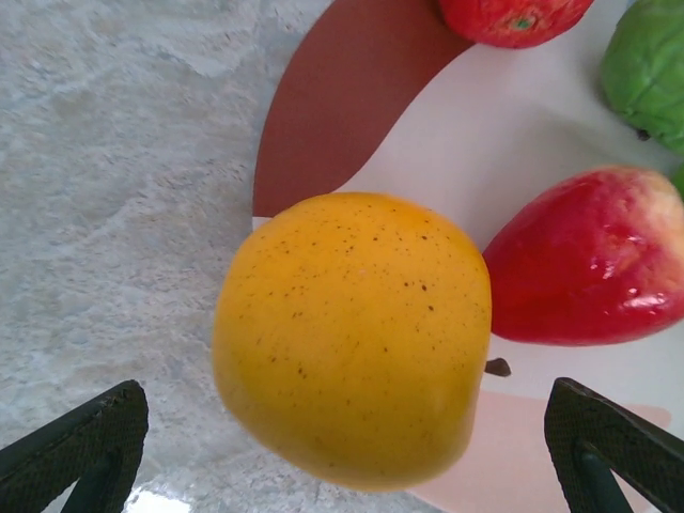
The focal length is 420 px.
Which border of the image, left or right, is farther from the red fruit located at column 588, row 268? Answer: left
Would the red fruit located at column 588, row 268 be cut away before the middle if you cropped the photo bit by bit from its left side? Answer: no
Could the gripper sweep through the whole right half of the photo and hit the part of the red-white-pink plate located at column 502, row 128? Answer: yes
